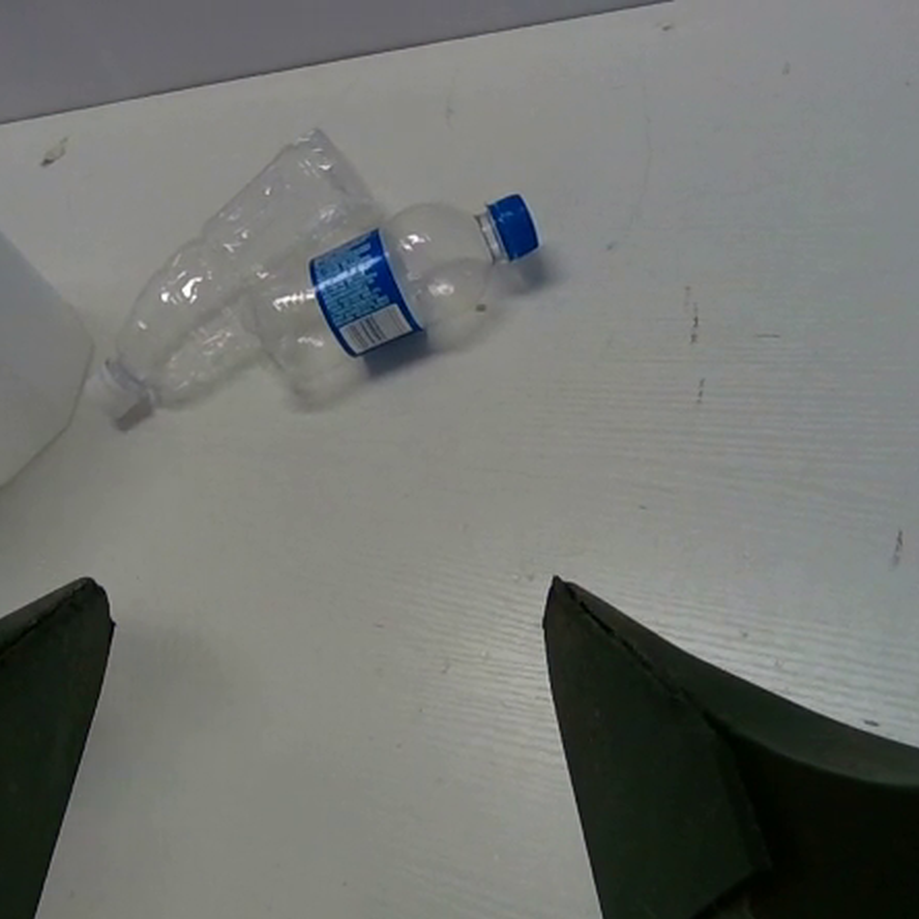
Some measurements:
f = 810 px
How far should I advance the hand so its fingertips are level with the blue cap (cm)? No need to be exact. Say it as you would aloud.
Twenty-nine centimetres
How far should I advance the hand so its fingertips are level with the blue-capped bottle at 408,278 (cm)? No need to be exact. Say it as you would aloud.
Twenty-seven centimetres
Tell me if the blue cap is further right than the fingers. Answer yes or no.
Yes
